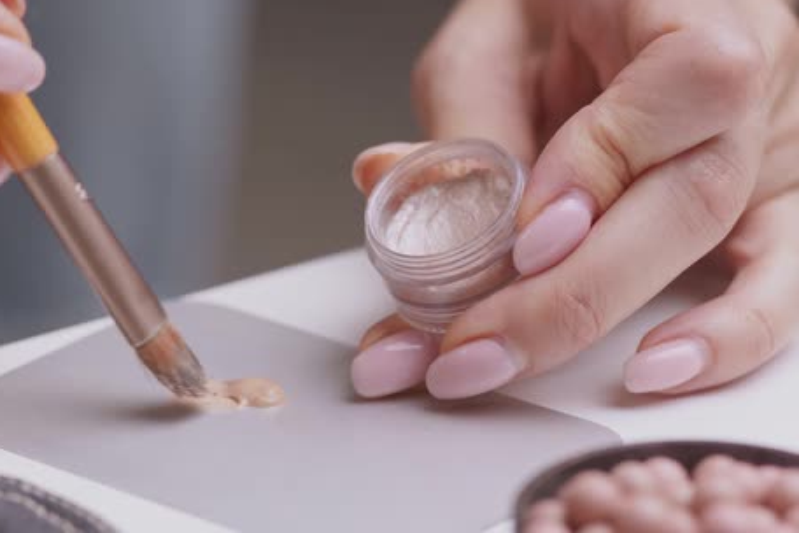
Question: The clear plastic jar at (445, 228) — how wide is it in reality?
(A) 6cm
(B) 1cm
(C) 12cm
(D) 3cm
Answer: (D)

